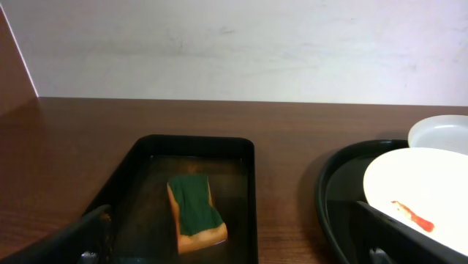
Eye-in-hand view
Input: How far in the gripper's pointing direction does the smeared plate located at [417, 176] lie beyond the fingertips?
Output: Looks like 8.4 inches.
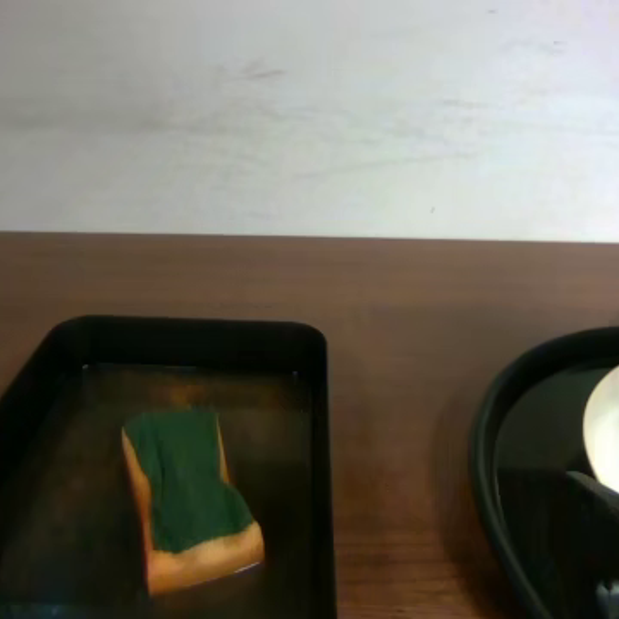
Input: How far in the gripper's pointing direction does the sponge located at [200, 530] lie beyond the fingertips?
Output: Looks like 4.6 inches.
